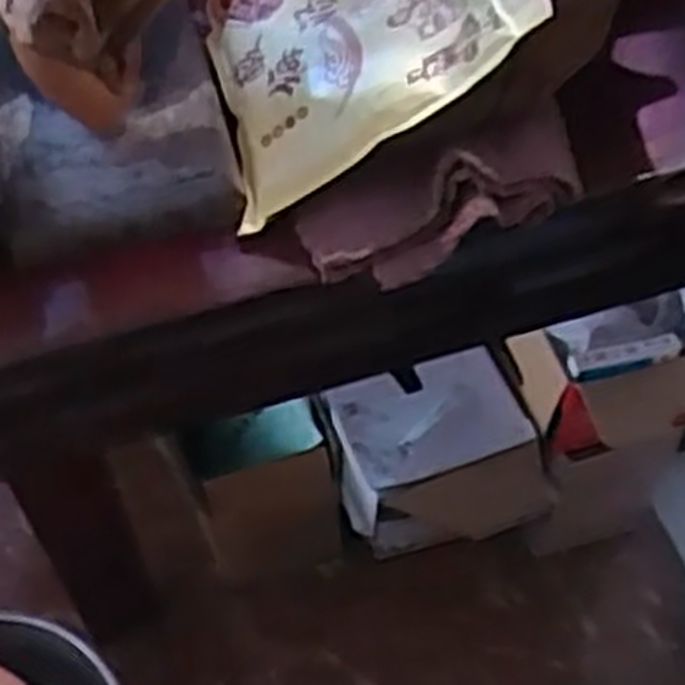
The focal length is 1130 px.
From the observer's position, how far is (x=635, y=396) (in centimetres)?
97.5

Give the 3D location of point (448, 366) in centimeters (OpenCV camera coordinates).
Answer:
(9.7, 2.2, 105.3)

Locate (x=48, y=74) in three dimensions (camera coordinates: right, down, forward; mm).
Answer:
(-135, -123, 508)

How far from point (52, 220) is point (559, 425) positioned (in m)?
0.609

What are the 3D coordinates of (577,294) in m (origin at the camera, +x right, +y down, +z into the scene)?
(0.124, -0.026, 0.614)

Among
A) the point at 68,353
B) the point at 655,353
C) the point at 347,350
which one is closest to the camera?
the point at 68,353

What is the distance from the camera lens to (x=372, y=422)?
3.398 ft

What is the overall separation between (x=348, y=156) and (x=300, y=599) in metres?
0.803

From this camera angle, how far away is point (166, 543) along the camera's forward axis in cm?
128.0

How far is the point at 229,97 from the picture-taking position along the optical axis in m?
0.591

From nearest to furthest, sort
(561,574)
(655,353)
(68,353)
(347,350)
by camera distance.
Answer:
(68,353) → (347,350) → (655,353) → (561,574)

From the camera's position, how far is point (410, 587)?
4.070 feet

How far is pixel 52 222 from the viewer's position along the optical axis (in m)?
0.538

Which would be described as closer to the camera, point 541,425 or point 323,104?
point 323,104

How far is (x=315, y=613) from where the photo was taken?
4.033ft

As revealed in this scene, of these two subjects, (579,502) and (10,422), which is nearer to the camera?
(10,422)

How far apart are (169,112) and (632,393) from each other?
54.5 centimetres

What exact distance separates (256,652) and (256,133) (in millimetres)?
791

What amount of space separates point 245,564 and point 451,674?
0.240 meters

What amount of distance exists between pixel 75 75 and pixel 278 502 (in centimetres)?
66.6

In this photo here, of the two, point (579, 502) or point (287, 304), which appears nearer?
point (287, 304)

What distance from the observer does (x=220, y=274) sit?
21.90 inches

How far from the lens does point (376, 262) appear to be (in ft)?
1.783
